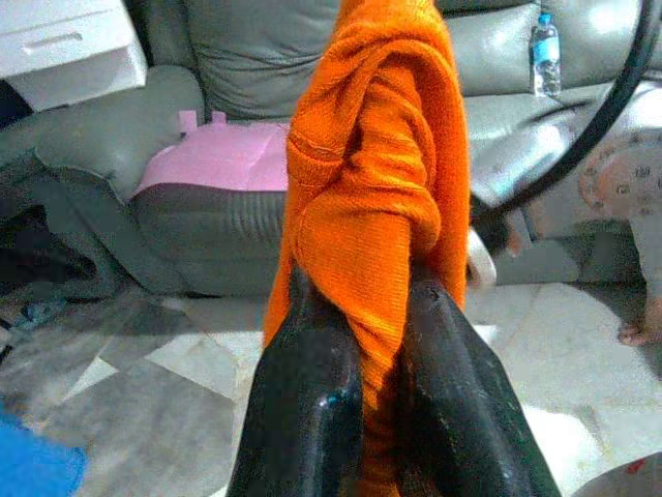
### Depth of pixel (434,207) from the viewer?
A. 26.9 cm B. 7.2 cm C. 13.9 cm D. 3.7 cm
B

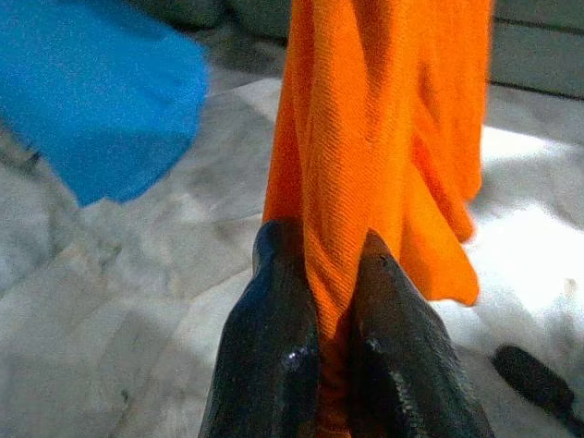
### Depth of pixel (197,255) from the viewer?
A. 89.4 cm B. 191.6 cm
A

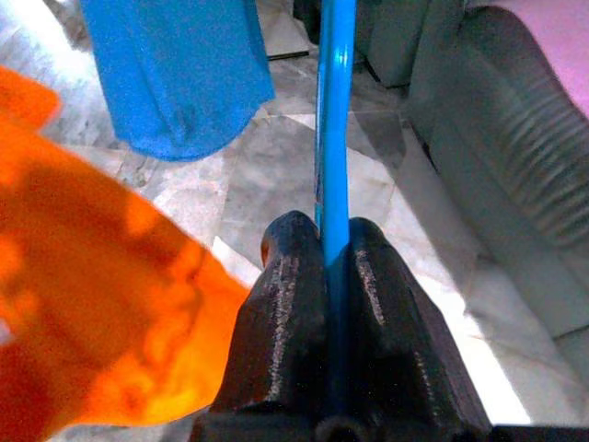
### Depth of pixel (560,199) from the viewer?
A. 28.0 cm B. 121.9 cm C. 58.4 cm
C

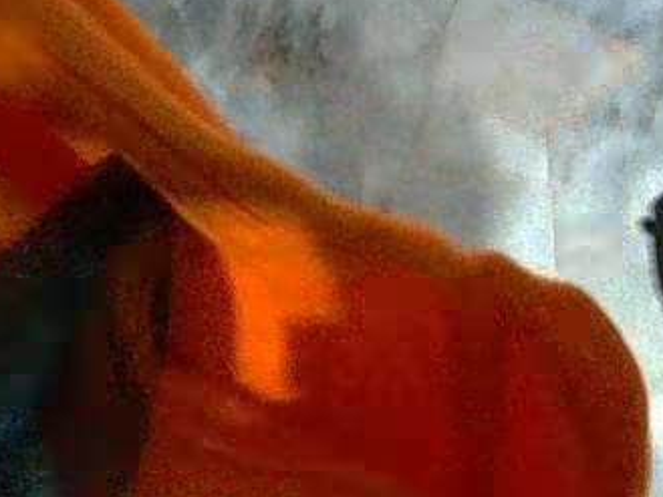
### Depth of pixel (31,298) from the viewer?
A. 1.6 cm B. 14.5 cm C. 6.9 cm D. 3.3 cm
C

